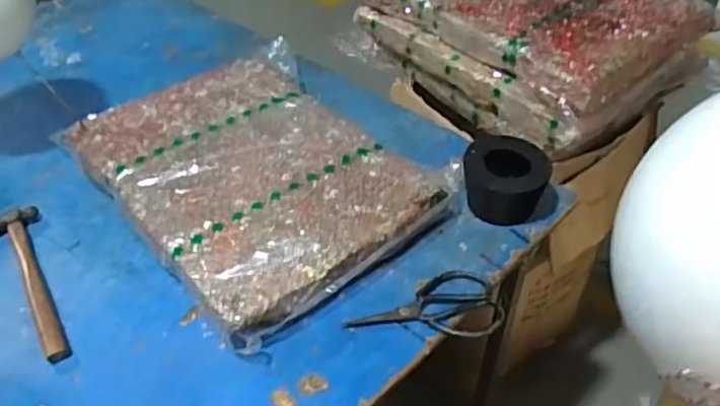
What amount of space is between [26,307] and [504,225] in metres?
0.641

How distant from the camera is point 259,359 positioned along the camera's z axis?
2.389 feet

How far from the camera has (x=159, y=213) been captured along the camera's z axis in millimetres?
848

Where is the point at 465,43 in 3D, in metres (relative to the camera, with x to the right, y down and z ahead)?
(0.187, -0.282, 1.113)

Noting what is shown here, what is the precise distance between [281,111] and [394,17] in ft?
1.173

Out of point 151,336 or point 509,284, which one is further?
point 509,284

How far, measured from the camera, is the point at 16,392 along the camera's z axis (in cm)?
70.4

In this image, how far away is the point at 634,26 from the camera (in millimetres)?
1064

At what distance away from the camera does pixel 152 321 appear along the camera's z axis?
772 mm

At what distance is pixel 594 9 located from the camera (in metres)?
1.112

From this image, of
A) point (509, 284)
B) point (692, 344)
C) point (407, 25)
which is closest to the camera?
point (692, 344)

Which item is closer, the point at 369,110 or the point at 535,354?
the point at 369,110

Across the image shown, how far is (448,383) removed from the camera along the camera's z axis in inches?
44.55

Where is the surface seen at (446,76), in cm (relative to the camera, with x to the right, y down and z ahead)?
(15.8, -23.0, 114.9)

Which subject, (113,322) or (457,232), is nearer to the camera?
(113,322)

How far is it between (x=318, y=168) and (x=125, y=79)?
0.542 m

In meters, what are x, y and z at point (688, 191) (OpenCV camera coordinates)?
(0.161, -0.006, 0.309)

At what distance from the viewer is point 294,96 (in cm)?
106.2

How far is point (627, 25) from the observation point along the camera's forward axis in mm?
1063

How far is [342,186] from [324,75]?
39.3cm

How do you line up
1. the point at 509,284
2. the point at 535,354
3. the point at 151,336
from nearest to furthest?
the point at 151,336, the point at 509,284, the point at 535,354

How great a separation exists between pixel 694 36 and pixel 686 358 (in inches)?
37.93

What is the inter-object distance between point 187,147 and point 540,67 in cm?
56.8
